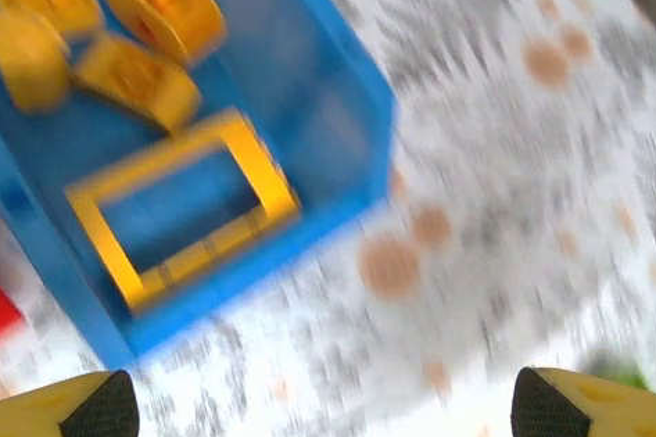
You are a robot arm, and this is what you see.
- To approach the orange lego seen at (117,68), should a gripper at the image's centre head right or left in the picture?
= left
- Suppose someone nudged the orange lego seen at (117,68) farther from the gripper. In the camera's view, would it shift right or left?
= left
